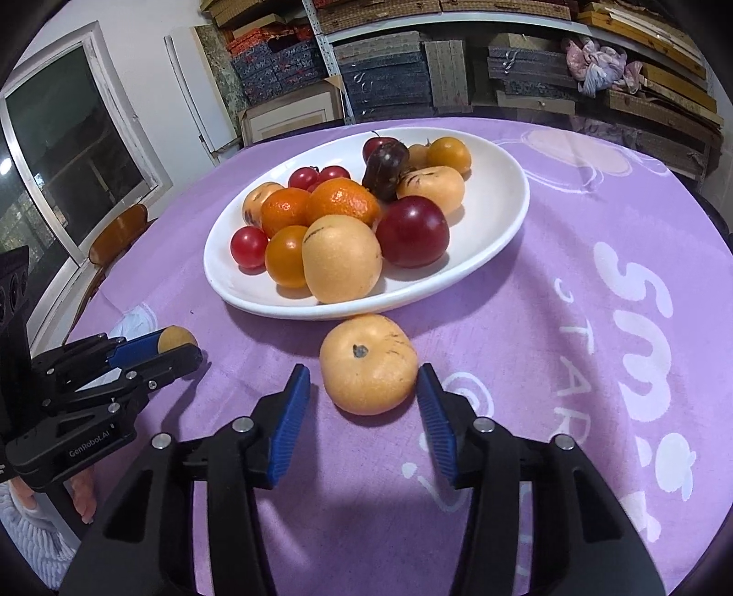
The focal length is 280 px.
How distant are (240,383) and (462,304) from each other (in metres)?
0.135

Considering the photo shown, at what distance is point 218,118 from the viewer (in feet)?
3.815

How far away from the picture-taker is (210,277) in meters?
0.166

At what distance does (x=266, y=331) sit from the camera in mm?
172

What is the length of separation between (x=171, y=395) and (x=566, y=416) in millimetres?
235

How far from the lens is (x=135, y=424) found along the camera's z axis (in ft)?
0.486

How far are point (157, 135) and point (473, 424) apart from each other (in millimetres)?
1577

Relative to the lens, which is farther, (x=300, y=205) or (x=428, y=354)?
(x=300, y=205)

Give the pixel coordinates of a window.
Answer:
(69,151)

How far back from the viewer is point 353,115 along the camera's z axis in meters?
1.159

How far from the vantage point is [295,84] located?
3.668 feet

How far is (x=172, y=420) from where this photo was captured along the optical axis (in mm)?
144

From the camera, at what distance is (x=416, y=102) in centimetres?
101.3

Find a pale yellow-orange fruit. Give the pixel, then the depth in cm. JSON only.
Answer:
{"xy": [369, 365], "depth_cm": 10.8}

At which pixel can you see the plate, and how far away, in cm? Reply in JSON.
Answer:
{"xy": [504, 202], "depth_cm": 16.0}

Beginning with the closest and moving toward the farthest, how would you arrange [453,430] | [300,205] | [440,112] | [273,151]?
[453,430], [300,205], [273,151], [440,112]

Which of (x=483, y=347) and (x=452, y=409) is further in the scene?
(x=483, y=347)

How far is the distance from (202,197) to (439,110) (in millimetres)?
1083

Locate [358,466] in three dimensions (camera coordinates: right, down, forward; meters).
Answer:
(-0.002, 0.071, 0.107)

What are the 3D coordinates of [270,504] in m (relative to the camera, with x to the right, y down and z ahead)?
(-0.043, 0.095, 0.101)

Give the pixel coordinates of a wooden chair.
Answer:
[117,239]
